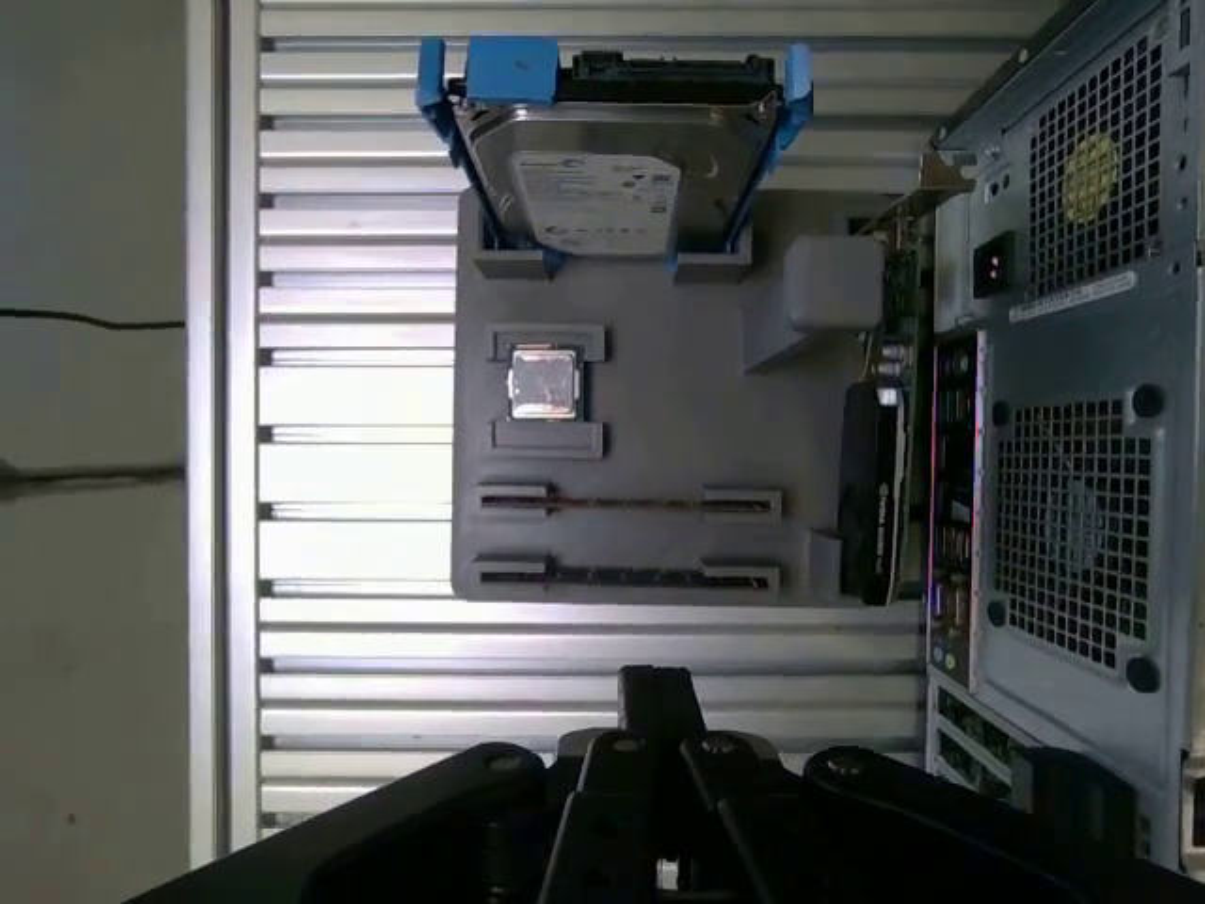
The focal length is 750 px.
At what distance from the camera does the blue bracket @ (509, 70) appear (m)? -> Its depth is about 0.215 meters.
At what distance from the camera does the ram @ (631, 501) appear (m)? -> Its depth is about 0.364 meters.
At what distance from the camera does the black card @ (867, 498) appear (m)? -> Its depth is about 0.301 meters.
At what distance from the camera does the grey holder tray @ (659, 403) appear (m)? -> Its depth is about 0.366 meters.
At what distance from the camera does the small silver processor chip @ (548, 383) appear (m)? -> Its depth is about 0.355 meters.
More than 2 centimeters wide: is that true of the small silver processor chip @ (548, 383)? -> yes
